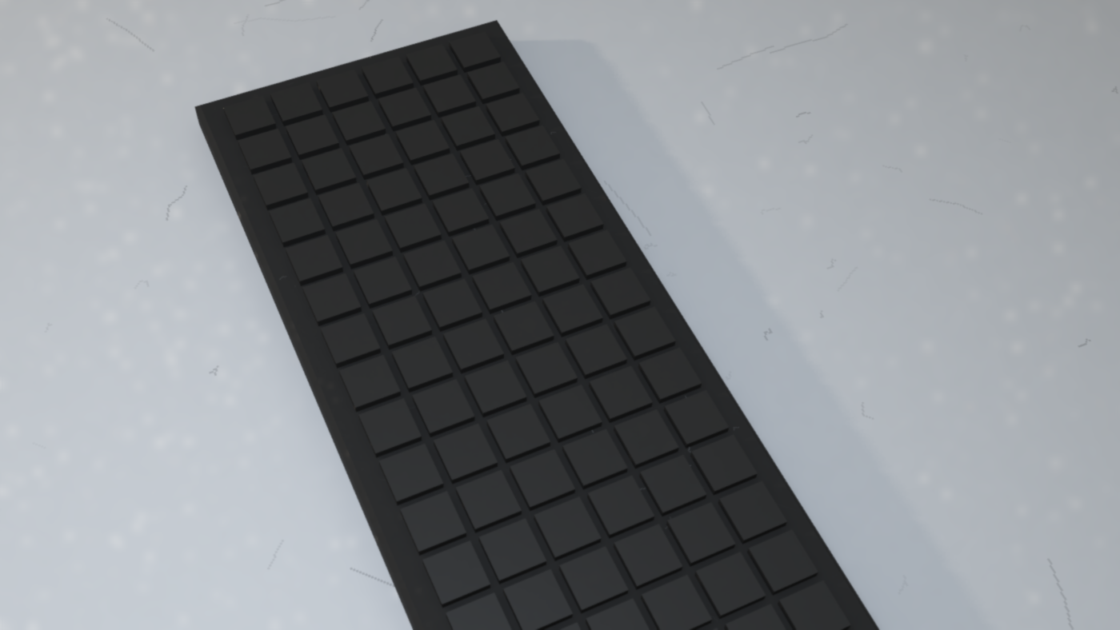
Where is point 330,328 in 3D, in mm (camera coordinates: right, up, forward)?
(-79, -5, 458)

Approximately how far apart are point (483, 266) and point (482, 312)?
0.062ft

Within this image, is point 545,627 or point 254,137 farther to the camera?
point 254,137

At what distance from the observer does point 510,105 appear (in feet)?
1.715

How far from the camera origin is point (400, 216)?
48.8cm

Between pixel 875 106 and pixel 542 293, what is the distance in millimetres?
180

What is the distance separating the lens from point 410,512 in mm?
419

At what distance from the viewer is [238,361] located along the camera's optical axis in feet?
1.537

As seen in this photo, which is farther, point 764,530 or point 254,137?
point 254,137

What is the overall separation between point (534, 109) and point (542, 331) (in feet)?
0.357

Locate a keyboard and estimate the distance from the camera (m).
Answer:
(508, 359), 0.457 m

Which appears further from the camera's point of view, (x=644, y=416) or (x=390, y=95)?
(x=390, y=95)

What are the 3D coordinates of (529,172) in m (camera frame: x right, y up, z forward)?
(-0.012, 0.054, 0.503)

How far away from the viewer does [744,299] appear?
0.494m

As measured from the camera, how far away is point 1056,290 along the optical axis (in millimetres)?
503

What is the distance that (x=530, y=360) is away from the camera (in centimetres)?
45.4

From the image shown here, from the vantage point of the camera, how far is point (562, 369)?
0.452m

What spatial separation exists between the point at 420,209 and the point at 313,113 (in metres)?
0.065
